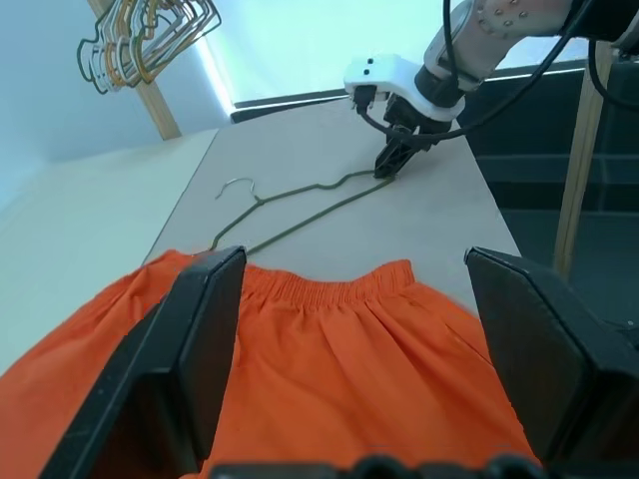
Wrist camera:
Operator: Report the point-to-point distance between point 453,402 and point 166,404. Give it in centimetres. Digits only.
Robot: 20.6
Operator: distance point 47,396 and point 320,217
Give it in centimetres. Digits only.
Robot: 28.7
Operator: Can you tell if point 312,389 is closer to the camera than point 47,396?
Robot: yes
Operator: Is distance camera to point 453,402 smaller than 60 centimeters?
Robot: yes
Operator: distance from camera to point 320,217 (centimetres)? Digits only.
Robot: 42.6
